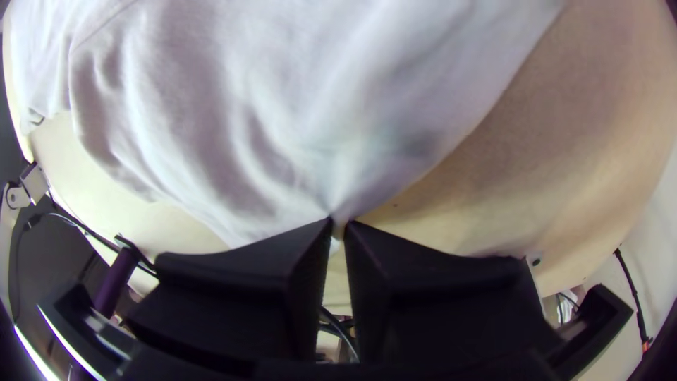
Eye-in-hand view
Give me the range from the camera to pixel x=244, y=238. Give it in millimetres.
The depth at pixel x=244, y=238 is 120 millimeters.

Pixel x=192, y=41 vs pixel x=446, y=195: is the first one nearer the camera?
yes

Does pixel x=453, y=218 appear deeper in the image than pixel x=317, y=92?
yes

Under 60 millimeters from the camera, pixel x=422, y=217?
no

Would you say pixel x=412, y=34 sits under 100 millimeters away from the camera?
yes

